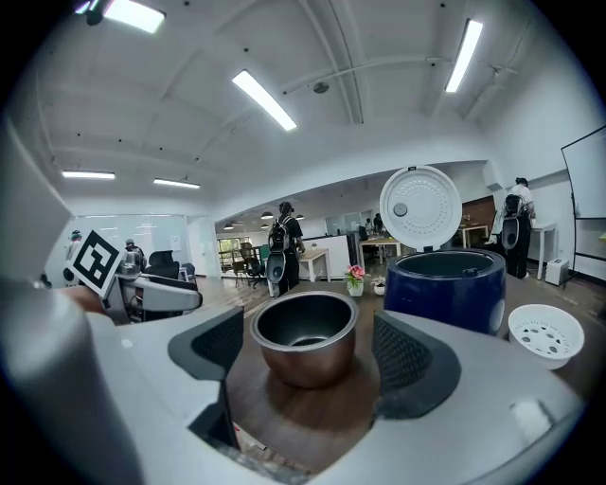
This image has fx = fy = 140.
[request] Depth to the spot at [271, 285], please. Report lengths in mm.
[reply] 2617 millimeters.
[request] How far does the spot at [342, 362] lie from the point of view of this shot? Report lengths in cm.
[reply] Estimated at 21.3 centimeters.
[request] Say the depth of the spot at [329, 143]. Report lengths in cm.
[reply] Its depth is about 283.0 centimeters.
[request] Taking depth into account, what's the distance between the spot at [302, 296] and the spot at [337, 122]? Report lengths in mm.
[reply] Close to 3668 millimeters.
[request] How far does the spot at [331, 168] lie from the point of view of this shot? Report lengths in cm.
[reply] Somewhere near 287.7 centimeters.
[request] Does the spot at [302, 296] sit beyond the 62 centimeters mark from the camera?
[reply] No
